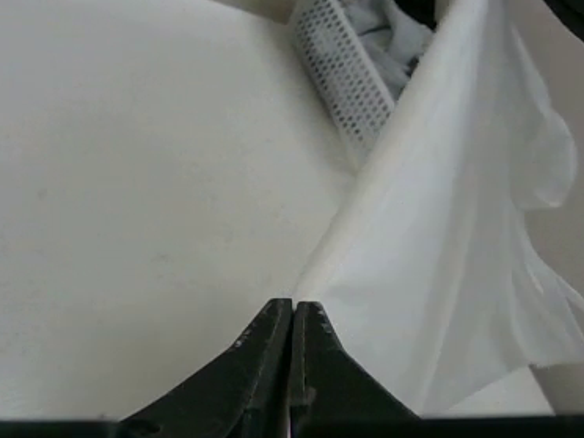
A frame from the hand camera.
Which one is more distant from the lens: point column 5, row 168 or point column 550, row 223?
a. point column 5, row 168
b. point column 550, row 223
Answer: b
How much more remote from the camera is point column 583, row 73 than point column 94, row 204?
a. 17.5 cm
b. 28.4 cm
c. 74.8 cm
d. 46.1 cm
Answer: b
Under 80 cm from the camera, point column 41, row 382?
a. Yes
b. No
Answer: a
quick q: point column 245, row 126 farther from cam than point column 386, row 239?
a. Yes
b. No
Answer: a
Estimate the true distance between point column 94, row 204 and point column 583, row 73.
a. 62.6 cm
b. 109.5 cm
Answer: a
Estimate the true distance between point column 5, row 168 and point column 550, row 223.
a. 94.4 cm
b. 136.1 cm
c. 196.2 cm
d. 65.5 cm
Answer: d
